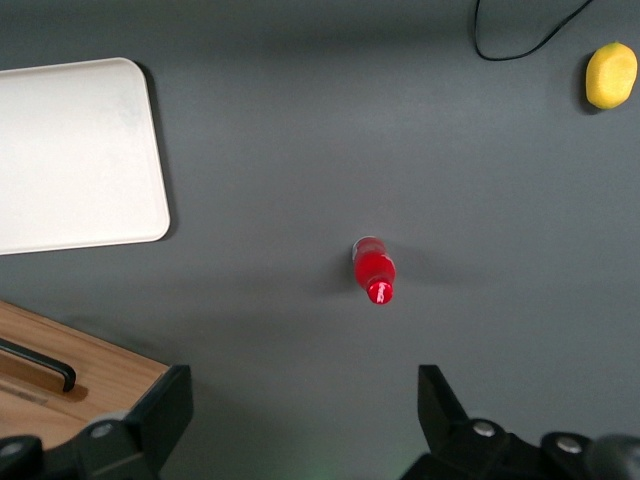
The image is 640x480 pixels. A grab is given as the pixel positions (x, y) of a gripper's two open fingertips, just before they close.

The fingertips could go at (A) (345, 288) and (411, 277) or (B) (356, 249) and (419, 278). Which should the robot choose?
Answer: A

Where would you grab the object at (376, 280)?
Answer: [[346, 269], [411, 296]]

